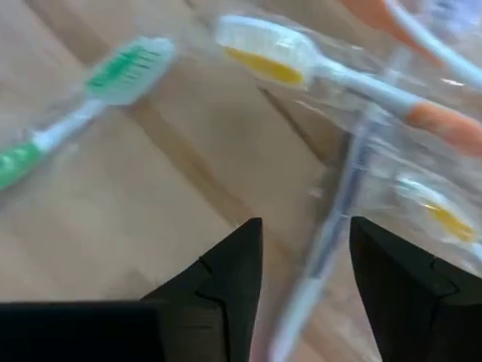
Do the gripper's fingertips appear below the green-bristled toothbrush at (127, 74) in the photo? Yes.
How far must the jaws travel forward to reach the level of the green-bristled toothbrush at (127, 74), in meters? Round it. Something like 0.02 meters.
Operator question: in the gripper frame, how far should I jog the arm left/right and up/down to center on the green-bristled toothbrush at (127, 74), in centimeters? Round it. Move 6 centimeters left and 5 centimeters up.
